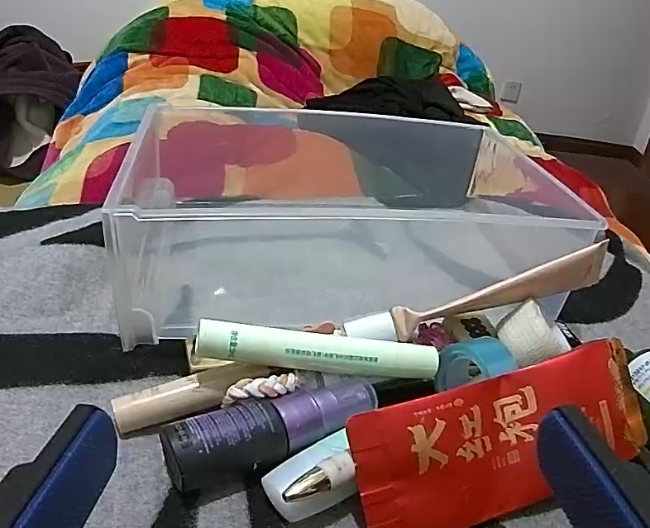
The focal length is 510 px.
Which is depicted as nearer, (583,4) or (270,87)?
(270,87)

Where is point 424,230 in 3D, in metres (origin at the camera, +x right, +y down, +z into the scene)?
(0.046, -0.015, 0.232)

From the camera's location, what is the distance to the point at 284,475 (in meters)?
0.170

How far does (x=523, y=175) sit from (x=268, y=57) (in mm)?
656

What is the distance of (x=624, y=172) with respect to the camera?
2.178 metres

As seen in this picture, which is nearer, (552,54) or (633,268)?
(633,268)

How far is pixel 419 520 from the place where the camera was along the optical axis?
0.539 ft

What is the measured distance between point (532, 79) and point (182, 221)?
86.16 inches

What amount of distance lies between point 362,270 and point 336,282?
1.3 centimetres

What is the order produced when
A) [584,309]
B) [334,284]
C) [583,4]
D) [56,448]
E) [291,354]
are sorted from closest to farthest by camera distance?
1. [56,448]
2. [291,354]
3. [334,284]
4. [584,309]
5. [583,4]

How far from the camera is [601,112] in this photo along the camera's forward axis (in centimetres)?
215.0

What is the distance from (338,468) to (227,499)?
0.046m

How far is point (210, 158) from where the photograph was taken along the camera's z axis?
352 millimetres

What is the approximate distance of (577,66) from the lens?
6.468ft

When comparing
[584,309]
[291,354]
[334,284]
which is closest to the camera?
[291,354]

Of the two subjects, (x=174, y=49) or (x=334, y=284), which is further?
(x=174, y=49)

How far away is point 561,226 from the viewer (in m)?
0.246

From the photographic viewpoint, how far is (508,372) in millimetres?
198

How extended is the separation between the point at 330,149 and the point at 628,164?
98.43 inches

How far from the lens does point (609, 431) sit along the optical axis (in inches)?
7.06

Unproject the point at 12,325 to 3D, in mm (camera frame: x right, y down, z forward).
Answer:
(-164, 32, 229)

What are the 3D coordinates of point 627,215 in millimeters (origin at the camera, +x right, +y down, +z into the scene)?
(1236, -200, 1813)

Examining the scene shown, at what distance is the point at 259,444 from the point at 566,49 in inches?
89.75
